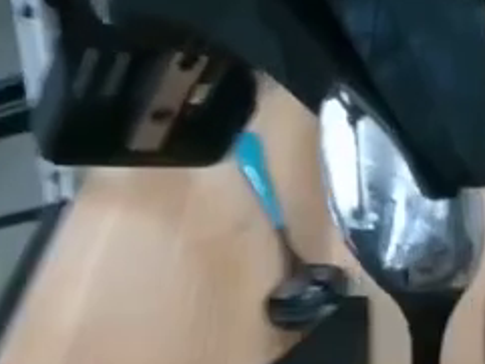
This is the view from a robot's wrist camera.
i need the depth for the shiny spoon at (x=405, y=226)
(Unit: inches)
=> 4 inches
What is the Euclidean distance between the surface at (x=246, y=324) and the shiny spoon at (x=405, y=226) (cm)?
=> 22 centimeters
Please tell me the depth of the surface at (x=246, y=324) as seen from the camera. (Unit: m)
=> 0.31 meters
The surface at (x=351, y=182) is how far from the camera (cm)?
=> 10 centimeters
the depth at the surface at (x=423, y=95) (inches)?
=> 4 inches
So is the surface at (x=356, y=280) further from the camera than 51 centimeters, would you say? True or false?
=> false
